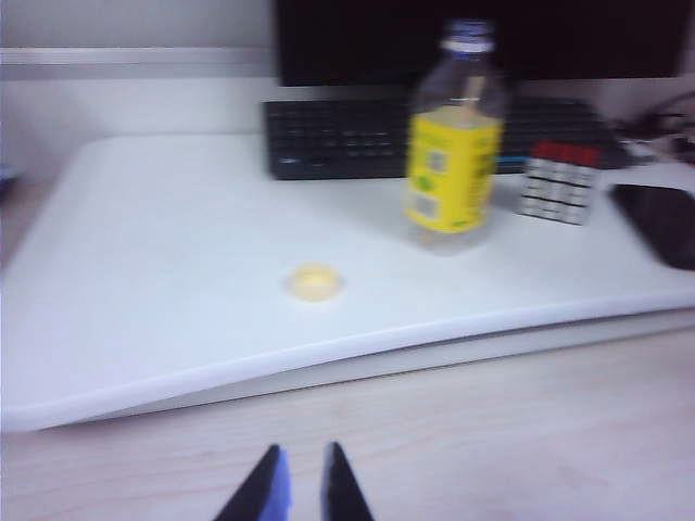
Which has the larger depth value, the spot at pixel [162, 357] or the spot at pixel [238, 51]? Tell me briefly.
The more distant is the spot at pixel [238, 51].

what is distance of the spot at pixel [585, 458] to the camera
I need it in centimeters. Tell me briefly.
It's roughly 31.5 centimeters from the lens.

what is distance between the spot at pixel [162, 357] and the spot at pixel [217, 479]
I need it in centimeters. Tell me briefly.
Looks like 7.9 centimeters.

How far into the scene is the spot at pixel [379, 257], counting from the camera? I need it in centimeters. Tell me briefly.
Its depth is about 40.8 centimeters.

